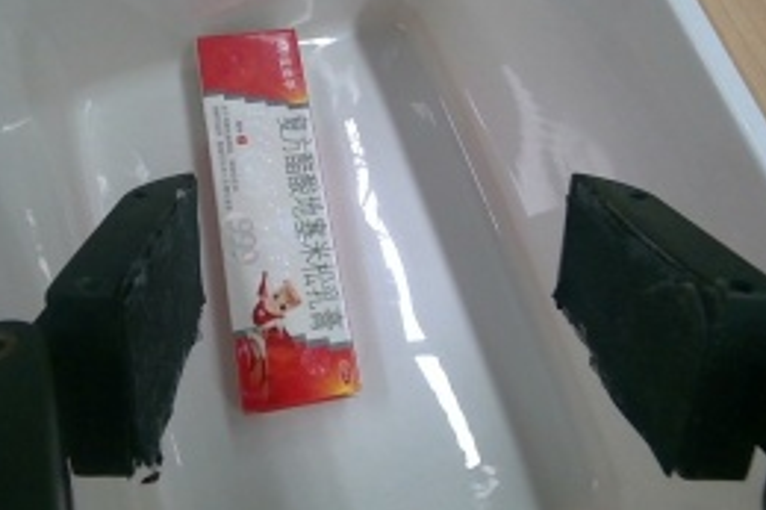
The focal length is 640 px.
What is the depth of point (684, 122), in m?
0.163
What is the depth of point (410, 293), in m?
0.253
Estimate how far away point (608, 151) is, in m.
0.195
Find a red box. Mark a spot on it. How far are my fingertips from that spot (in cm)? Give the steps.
Where the fingertips would meet: pixel (376, 231), depth ≈ 11.2 cm
Red box: pixel (278, 216), depth ≈ 23.0 cm
Ahead = object depth − fingertip depth = 23.0 − 11.2 = 11.8 cm
Right of the fingertips ≈ -2.5 cm
Down from the fingertips ≈ 0.3 cm
Straight-line distance = √(ahead² + right² + down²) = √(11.8² + (-2.5)² + 0.3²) = 12.1 cm
